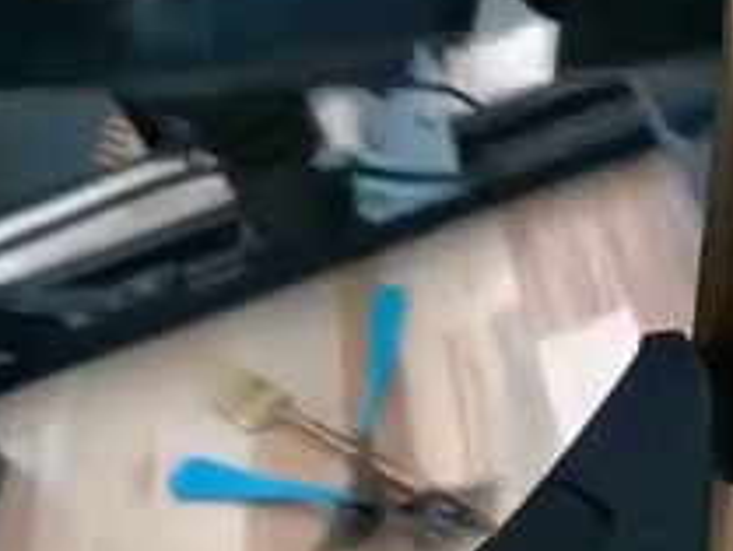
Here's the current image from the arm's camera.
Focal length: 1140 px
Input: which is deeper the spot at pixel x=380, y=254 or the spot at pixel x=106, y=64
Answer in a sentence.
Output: The more distant is the spot at pixel x=380, y=254.
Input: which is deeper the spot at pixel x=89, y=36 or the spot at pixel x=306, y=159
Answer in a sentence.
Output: The more distant is the spot at pixel x=306, y=159.
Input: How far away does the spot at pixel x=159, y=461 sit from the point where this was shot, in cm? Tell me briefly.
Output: Estimated at 53.8 cm.
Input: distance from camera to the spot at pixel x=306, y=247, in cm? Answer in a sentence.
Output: The spot at pixel x=306, y=247 sits about 59.3 cm away.
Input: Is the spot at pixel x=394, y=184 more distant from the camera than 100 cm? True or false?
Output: False.
